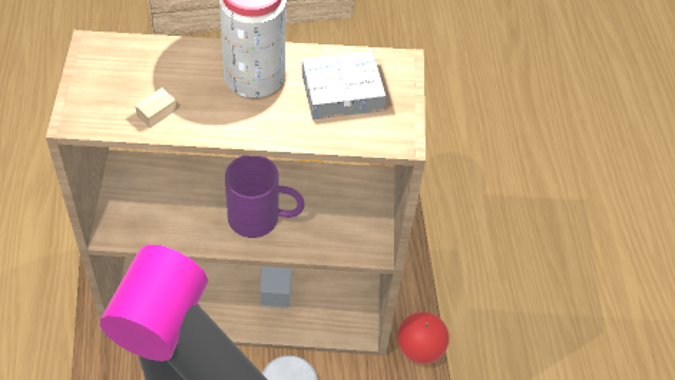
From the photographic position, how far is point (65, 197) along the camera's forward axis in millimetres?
1258

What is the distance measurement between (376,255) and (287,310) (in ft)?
0.920

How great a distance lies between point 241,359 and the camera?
3.261 ft

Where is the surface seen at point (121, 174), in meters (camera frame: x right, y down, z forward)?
(-0.309, -0.022, 1.437)

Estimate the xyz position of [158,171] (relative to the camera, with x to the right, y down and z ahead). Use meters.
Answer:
(-0.257, -0.026, 1.443)

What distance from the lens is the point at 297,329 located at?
1592mm

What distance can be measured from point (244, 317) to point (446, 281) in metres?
0.890

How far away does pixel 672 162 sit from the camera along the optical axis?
262.6cm

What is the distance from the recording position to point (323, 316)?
160.7 cm

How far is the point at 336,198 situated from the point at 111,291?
1.283 feet

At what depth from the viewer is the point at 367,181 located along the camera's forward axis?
1.452 m

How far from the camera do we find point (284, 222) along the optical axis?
1.405 metres

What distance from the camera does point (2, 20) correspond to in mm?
2789
